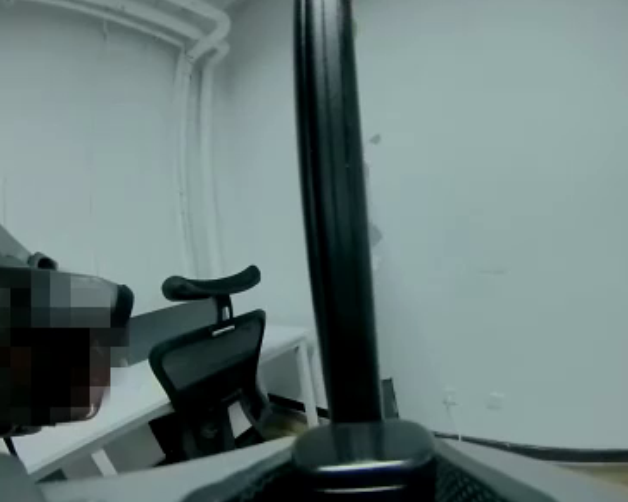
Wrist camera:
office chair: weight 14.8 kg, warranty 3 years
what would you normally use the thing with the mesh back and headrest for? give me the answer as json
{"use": "sitting on"}
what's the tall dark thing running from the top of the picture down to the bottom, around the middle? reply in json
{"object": "black vertical pole"}
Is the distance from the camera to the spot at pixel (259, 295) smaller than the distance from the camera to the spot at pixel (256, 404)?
No
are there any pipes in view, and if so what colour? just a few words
yes, white ones
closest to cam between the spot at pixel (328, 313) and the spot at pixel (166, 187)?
The spot at pixel (328, 313), I think.
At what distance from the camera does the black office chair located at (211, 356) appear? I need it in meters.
It's 0.92m away.
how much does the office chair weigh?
the office chair weighs 14.8 kg.
